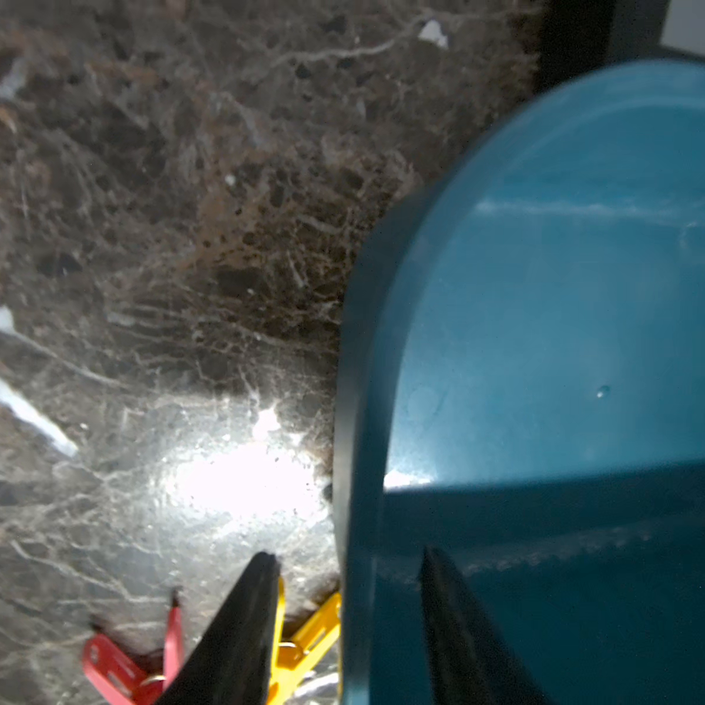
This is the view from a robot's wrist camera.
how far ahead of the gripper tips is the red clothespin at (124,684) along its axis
around 0.4 in
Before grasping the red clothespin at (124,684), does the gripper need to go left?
yep
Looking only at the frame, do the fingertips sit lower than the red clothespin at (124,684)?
nope
